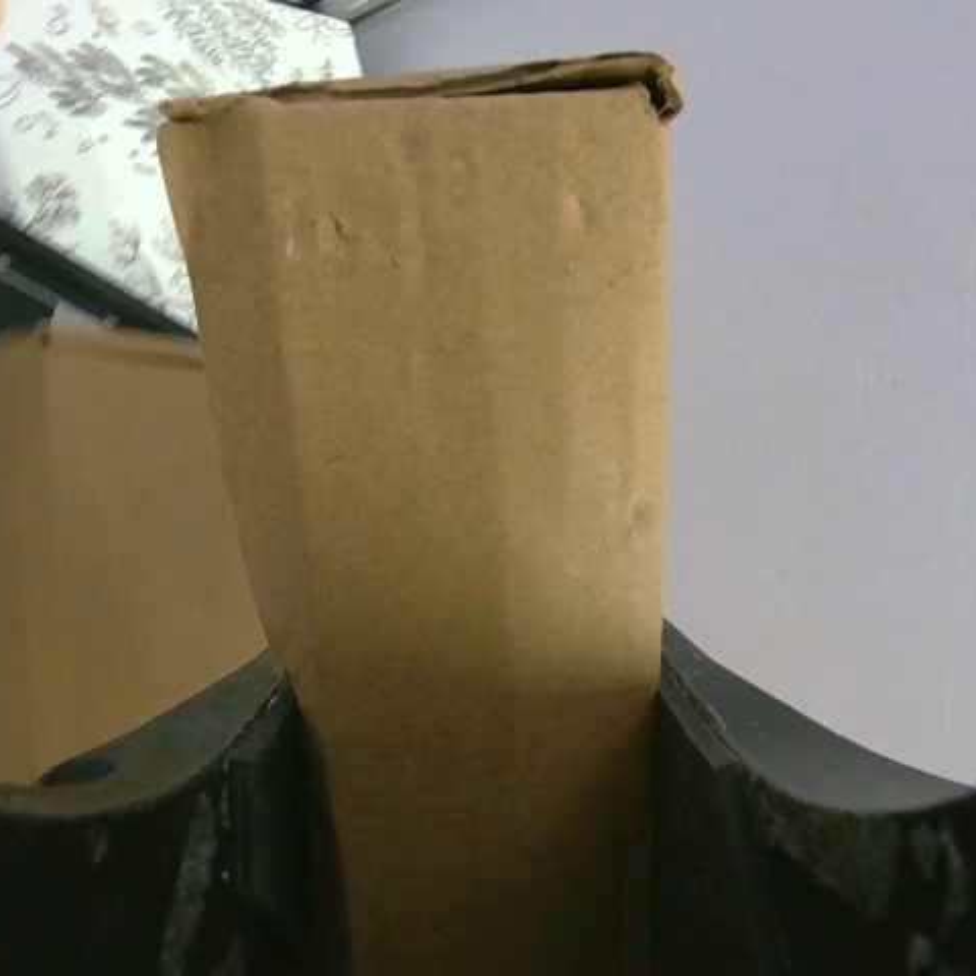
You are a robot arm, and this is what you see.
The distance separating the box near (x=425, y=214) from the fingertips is 86 mm.
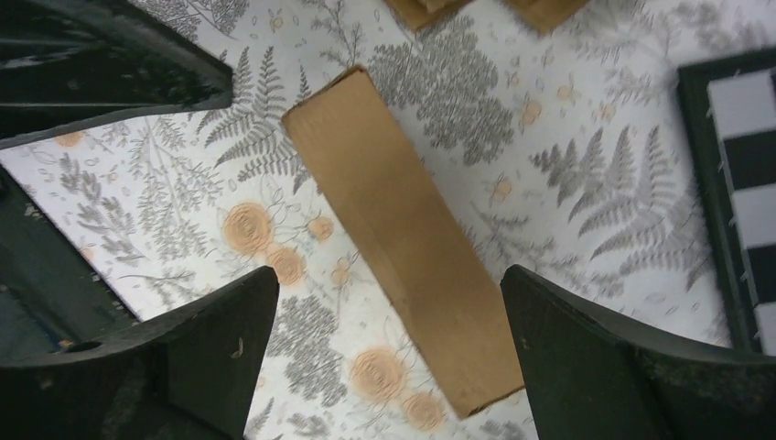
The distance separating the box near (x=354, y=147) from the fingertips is 78 mm.
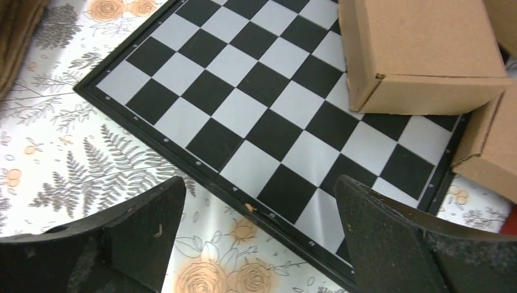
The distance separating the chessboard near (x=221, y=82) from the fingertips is 126 mm.
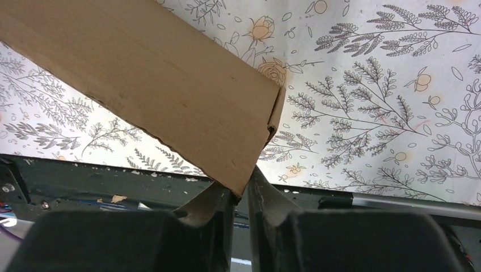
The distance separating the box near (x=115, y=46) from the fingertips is 95 mm.
